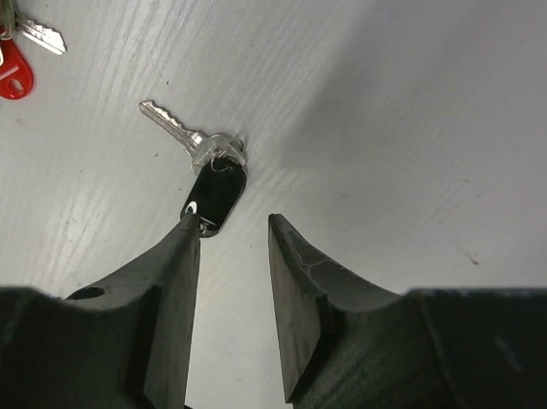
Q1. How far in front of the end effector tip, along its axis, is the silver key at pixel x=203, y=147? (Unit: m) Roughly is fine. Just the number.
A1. 0.04

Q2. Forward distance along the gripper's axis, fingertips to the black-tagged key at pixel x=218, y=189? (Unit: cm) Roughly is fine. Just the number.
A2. 2

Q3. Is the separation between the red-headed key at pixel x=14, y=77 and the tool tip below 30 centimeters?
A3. yes

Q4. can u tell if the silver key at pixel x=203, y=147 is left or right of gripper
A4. left

